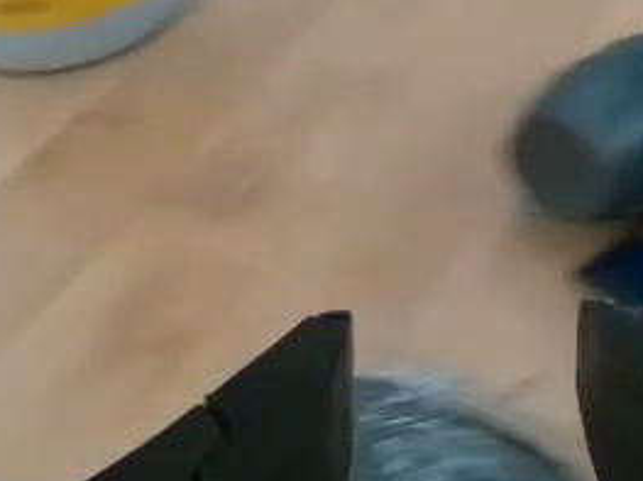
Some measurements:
For the spot at pixel 101,369 and the spot at pixel 402,479, how much farther from the camera is the first?
1. 0.015m
2. 0.069m
3. 0.007m
4. 0.033m
Answer:
4
Along the viewing direction, how far away is the spot at pixel 67,340?
1. 0.341m
2. 0.221m
Answer:
2
Range to the spot at pixel 526,355?
1. 0.111m
2. 0.200m
Answer:
2
